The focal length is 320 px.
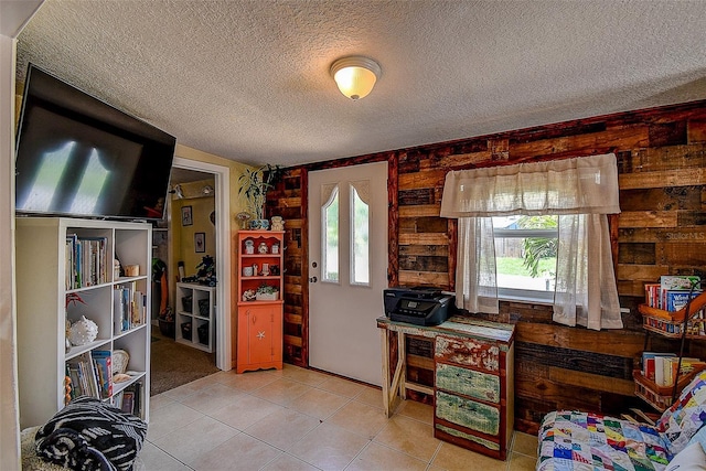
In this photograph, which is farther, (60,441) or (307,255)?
(307,255)

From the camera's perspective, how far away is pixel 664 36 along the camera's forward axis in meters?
1.32

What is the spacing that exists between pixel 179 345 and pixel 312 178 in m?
2.87

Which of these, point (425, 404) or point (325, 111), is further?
point (425, 404)

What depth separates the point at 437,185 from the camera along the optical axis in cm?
281

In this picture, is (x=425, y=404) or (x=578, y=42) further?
(x=425, y=404)

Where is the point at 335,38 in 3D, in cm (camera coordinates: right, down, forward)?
(-7, -83, 135)

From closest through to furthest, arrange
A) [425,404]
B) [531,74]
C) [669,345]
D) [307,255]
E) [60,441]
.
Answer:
[60,441], [531,74], [669,345], [425,404], [307,255]

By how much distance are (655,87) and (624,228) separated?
2.82 feet

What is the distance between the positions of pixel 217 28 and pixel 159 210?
1.68 metres

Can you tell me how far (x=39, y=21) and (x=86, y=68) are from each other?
0.38 metres

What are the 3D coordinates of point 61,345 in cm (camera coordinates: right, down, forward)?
(-151, 57, 166)

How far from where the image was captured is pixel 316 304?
349 cm

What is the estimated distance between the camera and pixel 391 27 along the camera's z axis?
4.20ft

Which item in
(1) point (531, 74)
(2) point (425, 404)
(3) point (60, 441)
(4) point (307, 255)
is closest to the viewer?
(3) point (60, 441)

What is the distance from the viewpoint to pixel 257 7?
1175 mm

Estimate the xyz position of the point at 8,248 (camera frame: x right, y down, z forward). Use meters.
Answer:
(-1.05, 0.04, 0.98)

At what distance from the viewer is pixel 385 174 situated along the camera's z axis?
10.0 ft

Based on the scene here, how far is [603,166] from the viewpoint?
2.14 meters

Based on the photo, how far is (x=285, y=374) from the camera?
3.37m

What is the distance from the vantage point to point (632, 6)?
115 centimetres

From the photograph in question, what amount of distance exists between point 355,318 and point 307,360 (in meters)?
0.82

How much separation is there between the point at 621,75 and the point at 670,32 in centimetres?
36
